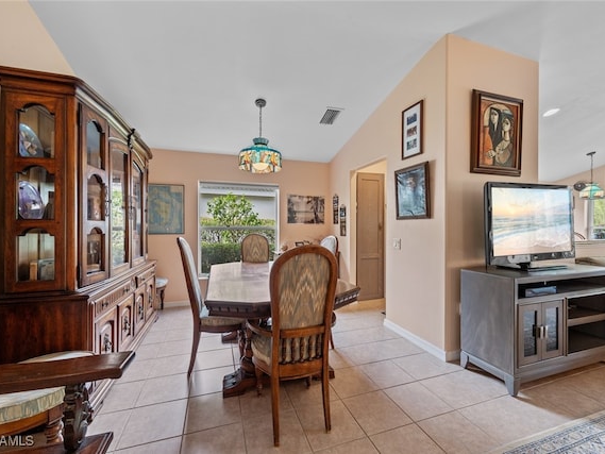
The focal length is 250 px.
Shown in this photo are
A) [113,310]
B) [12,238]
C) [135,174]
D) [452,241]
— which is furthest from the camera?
[135,174]

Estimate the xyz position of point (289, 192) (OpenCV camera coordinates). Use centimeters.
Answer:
(-24, -63, 468)

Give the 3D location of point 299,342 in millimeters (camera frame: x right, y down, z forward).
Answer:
(-20, 699, 1526)

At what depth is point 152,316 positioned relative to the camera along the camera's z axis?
330 cm

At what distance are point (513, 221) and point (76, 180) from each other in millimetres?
3413

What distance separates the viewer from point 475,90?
2433mm

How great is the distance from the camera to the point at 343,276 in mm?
4317

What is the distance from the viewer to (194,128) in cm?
353

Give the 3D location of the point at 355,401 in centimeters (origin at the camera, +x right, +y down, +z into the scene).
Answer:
(39, 127, 185)

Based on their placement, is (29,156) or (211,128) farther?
(211,128)

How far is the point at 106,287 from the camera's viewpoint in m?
1.91

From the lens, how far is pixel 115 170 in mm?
2338

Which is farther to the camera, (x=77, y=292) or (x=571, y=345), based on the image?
(x=571, y=345)

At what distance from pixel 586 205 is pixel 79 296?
972 cm

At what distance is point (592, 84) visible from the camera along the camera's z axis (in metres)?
3.04

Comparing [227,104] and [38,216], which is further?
[227,104]

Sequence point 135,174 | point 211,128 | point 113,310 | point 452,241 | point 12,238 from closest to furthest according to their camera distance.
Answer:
1. point 12,238
2. point 113,310
3. point 452,241
4. point 135,174
5. point 211,128

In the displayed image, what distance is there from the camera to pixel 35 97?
1.58m

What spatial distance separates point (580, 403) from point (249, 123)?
13.8 feet

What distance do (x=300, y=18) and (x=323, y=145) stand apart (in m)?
2.20

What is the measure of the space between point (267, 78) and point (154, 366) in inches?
121

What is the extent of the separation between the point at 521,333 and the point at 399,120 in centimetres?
238

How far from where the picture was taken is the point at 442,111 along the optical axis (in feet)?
7.88
